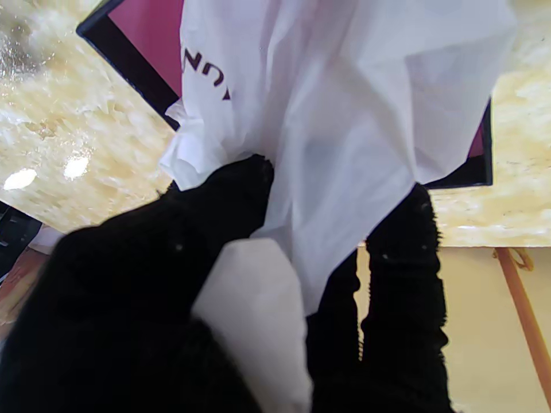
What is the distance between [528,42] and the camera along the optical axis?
165mm

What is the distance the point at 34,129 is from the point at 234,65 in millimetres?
359

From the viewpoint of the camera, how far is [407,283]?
4.59 inches

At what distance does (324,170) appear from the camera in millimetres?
93

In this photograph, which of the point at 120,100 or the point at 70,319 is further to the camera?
the point at 120,100

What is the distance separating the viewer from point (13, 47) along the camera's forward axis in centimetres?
23.3

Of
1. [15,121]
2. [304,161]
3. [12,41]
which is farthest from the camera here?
[15,121]

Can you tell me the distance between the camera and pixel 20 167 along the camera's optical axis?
43.3 centimetres

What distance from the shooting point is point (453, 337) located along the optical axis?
0.320 meters

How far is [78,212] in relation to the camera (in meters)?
0.539

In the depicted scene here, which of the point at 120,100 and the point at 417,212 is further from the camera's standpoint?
the point at 120,100

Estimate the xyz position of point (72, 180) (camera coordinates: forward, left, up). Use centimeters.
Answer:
(42.8, 29.9, 3.8)

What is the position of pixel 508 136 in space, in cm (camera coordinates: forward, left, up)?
(21.5, -14.5, 4.4)

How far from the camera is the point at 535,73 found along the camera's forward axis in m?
0.178

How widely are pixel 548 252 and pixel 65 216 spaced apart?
723 mm

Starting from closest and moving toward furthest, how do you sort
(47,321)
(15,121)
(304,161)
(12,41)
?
(47,321), (304,161), (12,41), (15,121)

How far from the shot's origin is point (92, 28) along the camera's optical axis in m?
0.114

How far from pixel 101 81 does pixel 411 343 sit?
278 millimetres

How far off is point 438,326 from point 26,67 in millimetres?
345

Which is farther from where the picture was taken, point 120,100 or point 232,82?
point 120,100

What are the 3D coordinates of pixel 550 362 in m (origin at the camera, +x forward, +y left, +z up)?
(0.286, -0.230, -0.132)

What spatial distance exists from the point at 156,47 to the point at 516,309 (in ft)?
1.207

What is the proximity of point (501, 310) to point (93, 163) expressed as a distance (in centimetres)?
46.7
